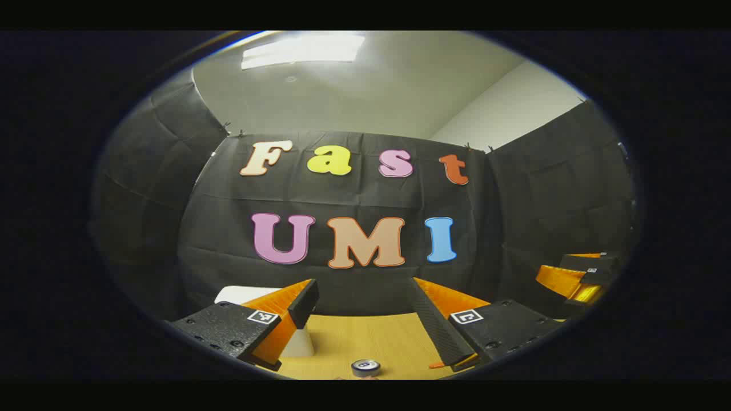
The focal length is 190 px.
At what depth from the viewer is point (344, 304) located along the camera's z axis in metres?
0.71

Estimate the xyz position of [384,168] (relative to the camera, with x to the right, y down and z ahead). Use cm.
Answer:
(10.0, -23.0, 91.5)

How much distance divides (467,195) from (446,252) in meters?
0.33

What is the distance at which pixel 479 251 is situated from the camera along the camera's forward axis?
0.68 m

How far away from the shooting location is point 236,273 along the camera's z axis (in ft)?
2.11

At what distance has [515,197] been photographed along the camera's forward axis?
0.64 meters

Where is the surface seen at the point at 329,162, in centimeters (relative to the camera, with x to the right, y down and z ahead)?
(-18.8, -26.2, 89.4)

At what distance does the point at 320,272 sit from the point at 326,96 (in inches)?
77.47

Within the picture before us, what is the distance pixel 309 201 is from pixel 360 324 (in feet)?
2.27

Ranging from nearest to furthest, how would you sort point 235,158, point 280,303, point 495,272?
point 280,303 < point 495,272 < point 235,158

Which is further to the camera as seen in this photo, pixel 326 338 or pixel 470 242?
pixel 470 242

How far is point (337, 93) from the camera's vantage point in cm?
160.1

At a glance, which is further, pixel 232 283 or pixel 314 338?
pixel 232 283

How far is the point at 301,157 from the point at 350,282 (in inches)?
29.45

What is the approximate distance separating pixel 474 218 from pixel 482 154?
41.3 cm

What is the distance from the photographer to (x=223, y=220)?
69.4 centimetres

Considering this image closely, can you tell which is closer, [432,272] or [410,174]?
[432,272]

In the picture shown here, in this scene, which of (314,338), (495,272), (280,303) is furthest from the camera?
(495,272)

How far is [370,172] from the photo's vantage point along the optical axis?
90.0 centimetres

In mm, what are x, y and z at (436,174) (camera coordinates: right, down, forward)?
(366, -193, 859)

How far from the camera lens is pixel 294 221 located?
0.75 metres

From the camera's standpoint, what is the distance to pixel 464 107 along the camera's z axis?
104.0cm

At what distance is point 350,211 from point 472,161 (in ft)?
2.29
